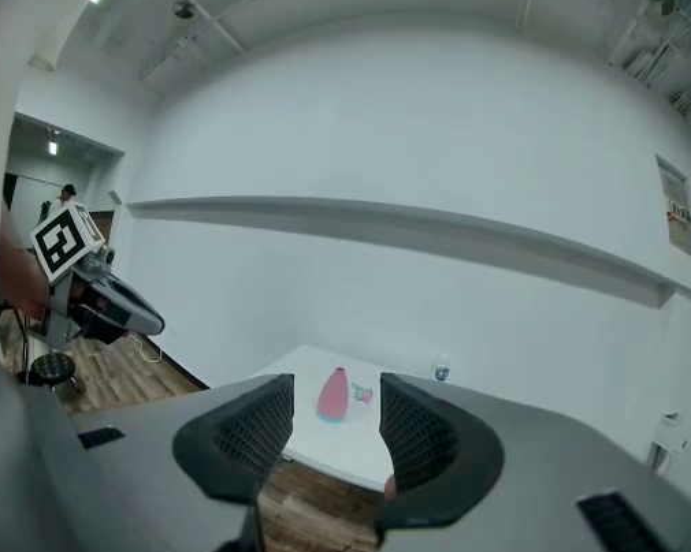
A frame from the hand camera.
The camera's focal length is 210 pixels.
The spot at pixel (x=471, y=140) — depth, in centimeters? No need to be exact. Estimated at 75 centimeters.
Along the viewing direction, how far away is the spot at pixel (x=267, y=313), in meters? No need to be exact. It's 1.18 meters away.
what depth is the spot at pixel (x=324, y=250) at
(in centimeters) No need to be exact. 110 centimeters, roughly.
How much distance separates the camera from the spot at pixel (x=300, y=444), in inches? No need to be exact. 16 inches or so.
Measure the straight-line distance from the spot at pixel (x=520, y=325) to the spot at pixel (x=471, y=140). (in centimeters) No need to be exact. Somewhere around 87 centimeters.
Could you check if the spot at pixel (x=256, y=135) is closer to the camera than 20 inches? No
